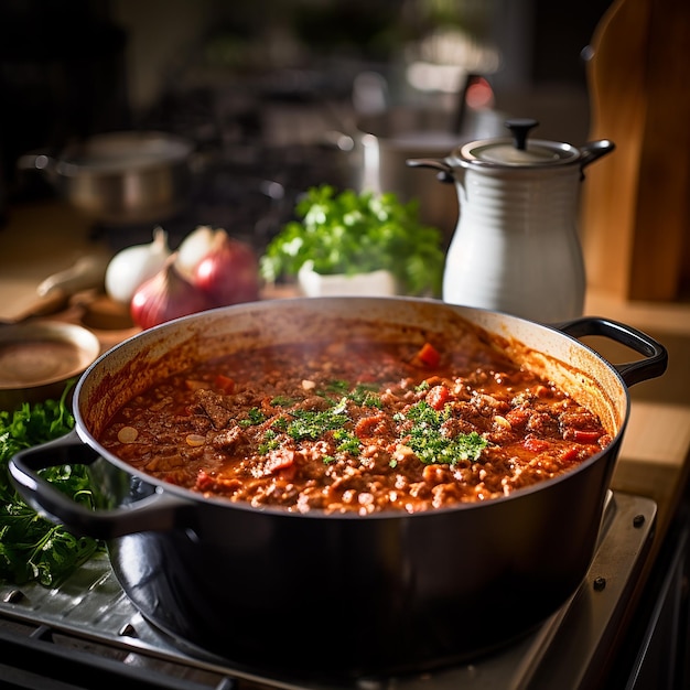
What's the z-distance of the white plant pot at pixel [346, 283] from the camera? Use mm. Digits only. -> 1182
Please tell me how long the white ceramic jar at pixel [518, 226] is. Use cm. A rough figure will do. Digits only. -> 15
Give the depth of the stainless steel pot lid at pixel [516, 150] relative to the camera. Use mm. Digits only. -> 1039
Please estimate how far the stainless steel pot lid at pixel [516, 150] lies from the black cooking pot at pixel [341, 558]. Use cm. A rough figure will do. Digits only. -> 41
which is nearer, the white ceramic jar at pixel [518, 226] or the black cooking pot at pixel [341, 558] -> black cooking pot
